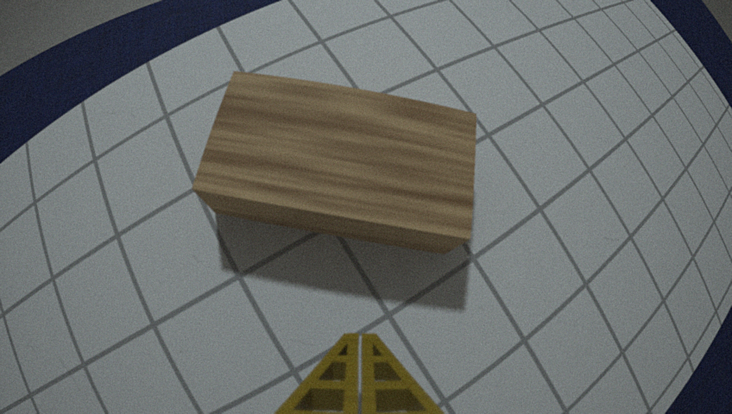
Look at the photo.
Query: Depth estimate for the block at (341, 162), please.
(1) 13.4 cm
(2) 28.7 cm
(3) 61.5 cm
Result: 1
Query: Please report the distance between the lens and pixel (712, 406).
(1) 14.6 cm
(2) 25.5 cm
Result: 1
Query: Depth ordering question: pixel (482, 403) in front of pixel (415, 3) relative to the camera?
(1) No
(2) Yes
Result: 2
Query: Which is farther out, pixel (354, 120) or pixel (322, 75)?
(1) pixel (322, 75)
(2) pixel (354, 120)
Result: 1
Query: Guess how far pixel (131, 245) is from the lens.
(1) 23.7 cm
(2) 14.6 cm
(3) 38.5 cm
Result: 2
